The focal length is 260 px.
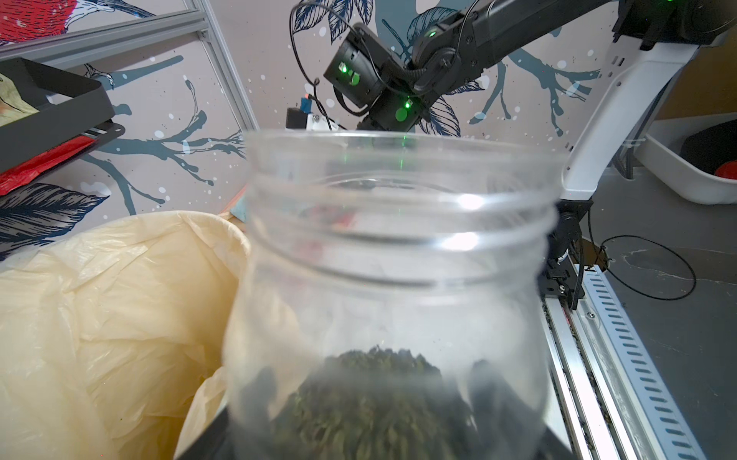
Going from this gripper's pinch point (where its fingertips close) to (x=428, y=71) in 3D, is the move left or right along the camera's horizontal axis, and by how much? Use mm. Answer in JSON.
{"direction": "right", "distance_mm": 67}

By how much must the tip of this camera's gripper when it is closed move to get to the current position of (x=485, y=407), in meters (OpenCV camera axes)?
(0.088, 0.076, 0.096)

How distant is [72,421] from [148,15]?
66.9 cm

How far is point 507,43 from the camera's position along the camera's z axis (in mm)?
272

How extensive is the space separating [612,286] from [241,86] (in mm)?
956

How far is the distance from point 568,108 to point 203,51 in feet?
3.016

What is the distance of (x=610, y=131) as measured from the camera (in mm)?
320

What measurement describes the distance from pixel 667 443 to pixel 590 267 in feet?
0.815

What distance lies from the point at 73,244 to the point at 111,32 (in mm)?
434

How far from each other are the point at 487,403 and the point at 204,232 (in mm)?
276

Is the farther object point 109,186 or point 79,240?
point 109,186

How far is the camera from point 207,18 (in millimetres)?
626

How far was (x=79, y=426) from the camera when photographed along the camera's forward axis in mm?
231

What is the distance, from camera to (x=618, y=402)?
34.2 centimetres

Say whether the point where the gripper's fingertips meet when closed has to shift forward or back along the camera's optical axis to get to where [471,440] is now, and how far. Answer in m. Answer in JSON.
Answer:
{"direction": "back", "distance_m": 0.024}

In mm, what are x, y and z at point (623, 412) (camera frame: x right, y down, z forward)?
(332, 228, 335)

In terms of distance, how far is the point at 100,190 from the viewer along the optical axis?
0.470m

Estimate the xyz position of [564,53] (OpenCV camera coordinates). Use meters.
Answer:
(0.435, -0.355, 0.571)

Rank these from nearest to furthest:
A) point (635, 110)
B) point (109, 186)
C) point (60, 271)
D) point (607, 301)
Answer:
point (60, 271), point (635, 110), point (607, 301), point (109, 186)

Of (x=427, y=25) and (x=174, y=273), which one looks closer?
(x=174, y=273)

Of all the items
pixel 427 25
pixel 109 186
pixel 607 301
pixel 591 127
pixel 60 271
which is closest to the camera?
pixel 60 271

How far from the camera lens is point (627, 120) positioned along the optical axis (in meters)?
0.308

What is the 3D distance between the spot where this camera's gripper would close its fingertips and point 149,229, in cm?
26.3

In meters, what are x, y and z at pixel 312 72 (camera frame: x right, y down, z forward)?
(-0.143, -0.374, 0.678)

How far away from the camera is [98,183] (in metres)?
0.466

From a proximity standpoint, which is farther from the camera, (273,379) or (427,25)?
(427,25)

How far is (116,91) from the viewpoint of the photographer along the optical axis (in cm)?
48.5
